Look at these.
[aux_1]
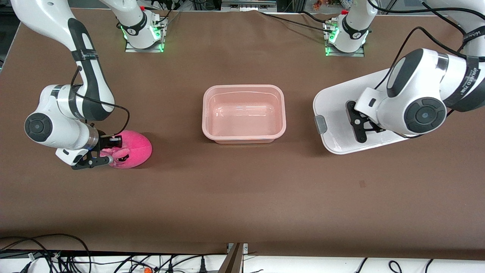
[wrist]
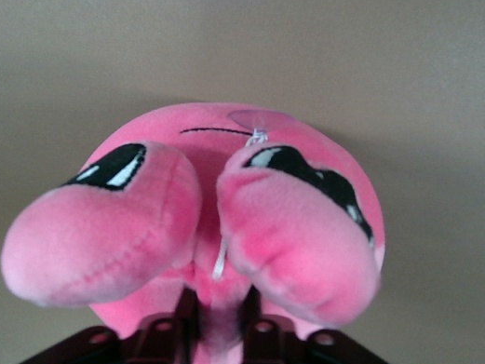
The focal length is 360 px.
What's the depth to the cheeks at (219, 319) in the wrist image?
0.145 metres
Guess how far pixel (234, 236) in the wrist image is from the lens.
0.113 metres
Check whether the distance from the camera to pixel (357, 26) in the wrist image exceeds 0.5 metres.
no
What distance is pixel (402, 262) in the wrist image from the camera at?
0.280 metres
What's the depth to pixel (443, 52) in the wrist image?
0.233 metres
